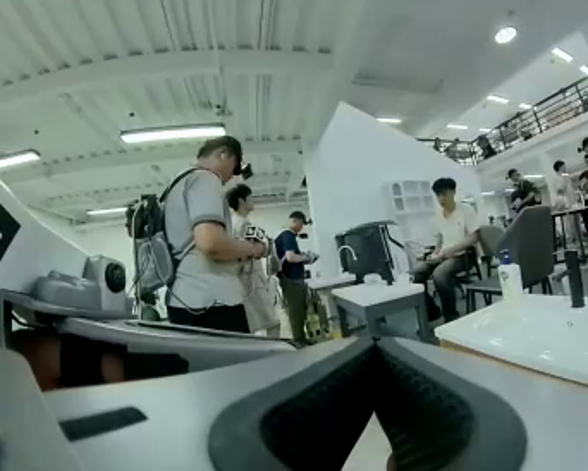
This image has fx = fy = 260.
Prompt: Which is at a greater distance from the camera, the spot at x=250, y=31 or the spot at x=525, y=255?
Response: The spot at x=250, y=31.

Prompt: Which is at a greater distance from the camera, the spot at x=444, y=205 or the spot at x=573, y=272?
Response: The spot at x=444, y=205.

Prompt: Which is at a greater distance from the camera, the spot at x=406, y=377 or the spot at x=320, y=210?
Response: The spot at x=320, y=210.

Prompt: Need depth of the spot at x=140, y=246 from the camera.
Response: 108.8 cm.

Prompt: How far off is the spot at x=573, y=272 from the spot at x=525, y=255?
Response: 54.8 cm.

